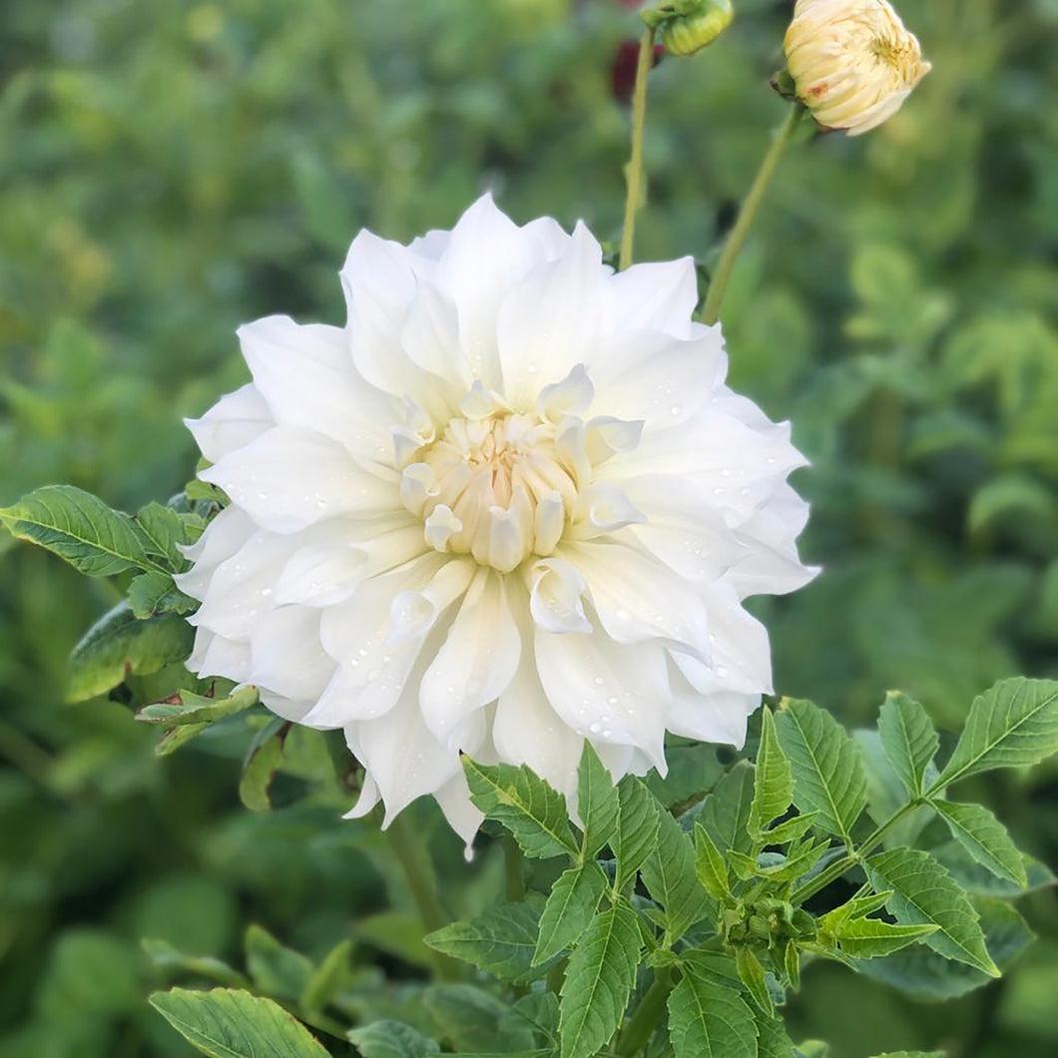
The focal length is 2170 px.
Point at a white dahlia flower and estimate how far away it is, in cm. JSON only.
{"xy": [492, 514], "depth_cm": 62.9}
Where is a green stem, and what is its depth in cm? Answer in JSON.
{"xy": [637, 148], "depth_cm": 71.3}
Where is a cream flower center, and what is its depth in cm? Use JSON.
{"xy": [494, 489], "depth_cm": 63.4}
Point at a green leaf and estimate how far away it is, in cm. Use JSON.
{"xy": [945, 972], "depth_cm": 70.7}
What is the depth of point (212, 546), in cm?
63.2
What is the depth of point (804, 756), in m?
0.624
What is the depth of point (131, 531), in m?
0.660
